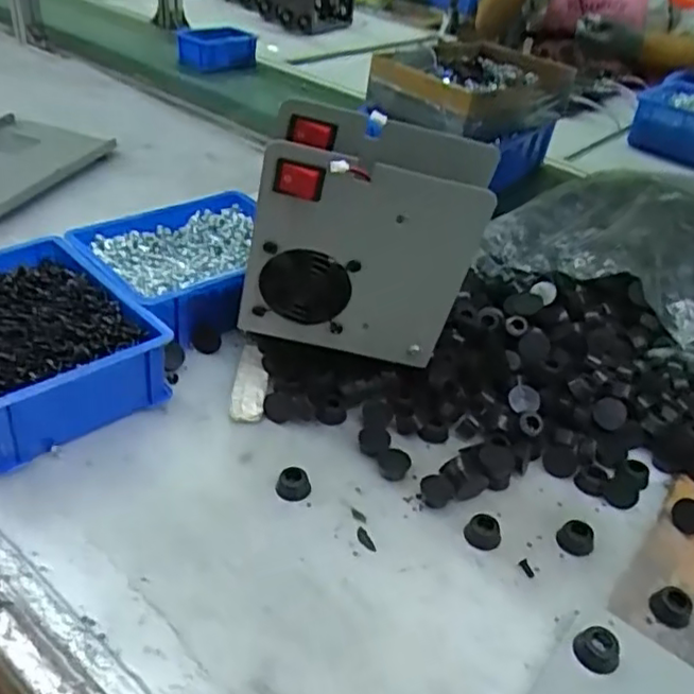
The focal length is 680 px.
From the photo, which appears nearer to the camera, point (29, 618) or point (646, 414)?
point (29, 618)

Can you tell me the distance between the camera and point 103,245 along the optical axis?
61.4 cm

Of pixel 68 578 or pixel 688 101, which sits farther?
pixel 688 101

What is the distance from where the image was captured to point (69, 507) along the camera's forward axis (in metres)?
0.450

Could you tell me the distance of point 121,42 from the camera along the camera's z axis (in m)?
1.167

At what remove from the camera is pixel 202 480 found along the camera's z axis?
1.589 ft

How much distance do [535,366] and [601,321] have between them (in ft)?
0.313

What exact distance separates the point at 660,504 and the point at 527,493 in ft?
0.325

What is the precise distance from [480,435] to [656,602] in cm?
16.6

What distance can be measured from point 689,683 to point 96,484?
388mm

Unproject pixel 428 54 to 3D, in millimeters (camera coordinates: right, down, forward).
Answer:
(112, -405, 936)

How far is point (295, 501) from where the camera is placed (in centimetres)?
47.1

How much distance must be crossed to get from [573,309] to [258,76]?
0.897 m

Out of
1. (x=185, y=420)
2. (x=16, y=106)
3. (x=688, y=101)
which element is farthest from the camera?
(x=688, y=101)

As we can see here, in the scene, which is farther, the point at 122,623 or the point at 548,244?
the point at 548,244

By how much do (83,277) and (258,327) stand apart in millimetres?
159

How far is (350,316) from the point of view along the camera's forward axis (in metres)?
0.519

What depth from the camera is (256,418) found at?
53.2 centimetres

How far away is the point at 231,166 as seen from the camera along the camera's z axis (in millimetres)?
982

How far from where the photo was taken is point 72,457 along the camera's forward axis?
0.483m

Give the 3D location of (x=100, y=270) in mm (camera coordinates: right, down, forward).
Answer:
(-213, -67, 584)

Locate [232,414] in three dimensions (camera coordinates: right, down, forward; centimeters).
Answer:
(-8.8, 5.2, 52.3)

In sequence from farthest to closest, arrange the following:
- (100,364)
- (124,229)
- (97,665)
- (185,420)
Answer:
(124,229)
(185,420)
(100,364)
(97,665)
